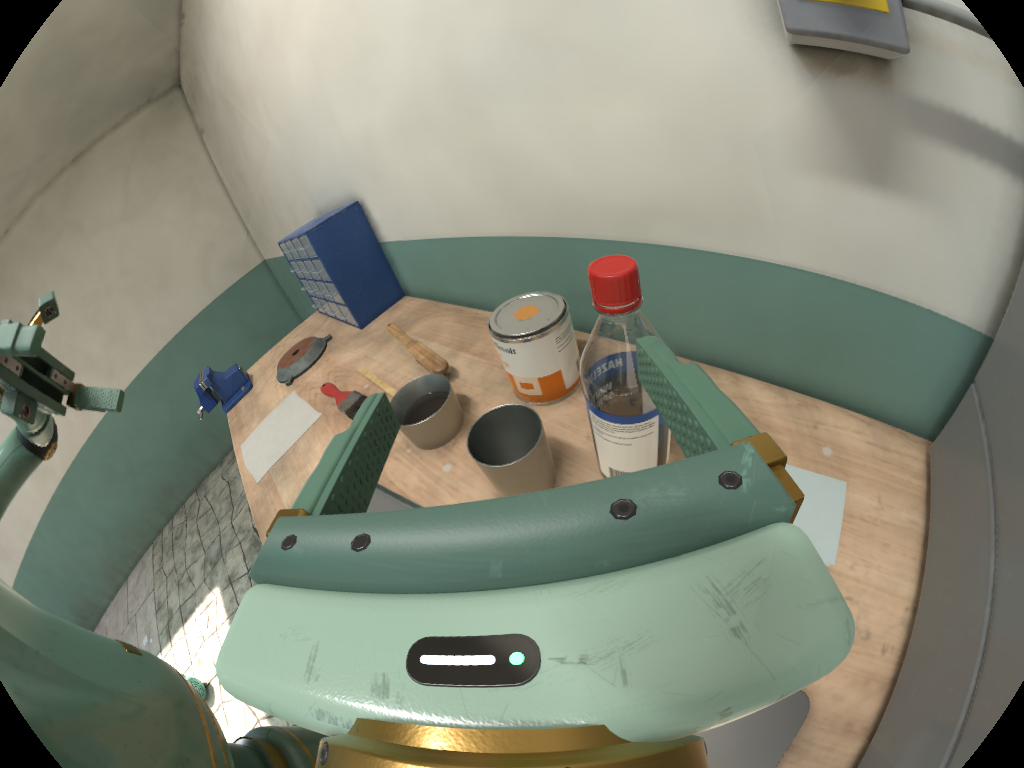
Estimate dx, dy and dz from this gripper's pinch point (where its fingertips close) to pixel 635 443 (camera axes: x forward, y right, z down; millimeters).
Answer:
(128, 103, 49)

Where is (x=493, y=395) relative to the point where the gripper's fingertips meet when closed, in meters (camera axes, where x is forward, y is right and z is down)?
(0.383, -0.027, 0.017)

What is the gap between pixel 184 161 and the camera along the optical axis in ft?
4.682

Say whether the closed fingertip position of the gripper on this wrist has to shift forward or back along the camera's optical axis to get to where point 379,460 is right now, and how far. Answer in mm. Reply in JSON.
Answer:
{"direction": "back", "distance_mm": 19}

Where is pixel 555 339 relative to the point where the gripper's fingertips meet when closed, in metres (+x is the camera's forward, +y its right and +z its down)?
(0.271, 0.053, -0.054)

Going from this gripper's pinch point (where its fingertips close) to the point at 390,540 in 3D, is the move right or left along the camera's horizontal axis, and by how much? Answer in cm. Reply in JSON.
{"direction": "left", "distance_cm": 2.3}

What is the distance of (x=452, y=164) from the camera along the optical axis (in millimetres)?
499

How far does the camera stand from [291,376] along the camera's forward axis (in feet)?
2.624

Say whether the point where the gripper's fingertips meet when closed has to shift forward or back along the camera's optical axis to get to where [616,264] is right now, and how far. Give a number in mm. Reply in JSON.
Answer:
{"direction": "forward", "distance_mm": 63}

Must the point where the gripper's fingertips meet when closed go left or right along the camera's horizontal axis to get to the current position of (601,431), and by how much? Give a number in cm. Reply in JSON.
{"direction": "right", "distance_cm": 7.6}

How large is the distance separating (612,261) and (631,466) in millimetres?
182

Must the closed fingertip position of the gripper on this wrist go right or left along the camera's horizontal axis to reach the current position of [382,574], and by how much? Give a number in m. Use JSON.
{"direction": "left", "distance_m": 0.022}

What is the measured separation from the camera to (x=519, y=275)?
0.593 meters

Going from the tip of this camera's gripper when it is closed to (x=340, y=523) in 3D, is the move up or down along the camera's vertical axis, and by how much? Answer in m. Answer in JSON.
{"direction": "down", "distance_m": 0.030}

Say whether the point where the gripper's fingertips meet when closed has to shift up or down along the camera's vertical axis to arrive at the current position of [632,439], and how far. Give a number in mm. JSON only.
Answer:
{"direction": "down", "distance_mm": 45}

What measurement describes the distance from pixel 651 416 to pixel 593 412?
0.047 metres

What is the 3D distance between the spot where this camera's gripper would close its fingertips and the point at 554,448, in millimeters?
295

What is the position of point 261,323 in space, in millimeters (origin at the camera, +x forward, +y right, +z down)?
(2348, -2012, -486)

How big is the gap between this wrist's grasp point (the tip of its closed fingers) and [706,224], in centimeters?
32.6
